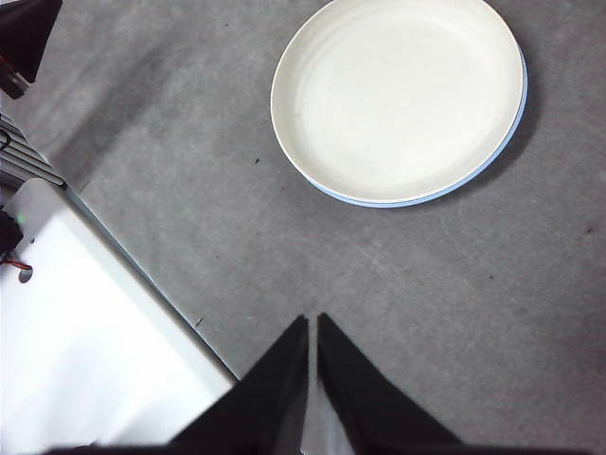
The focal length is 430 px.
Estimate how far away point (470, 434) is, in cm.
28.5
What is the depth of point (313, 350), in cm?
33.6
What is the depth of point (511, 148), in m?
0.33
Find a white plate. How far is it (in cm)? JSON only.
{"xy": [398, 94], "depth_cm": 37.6}
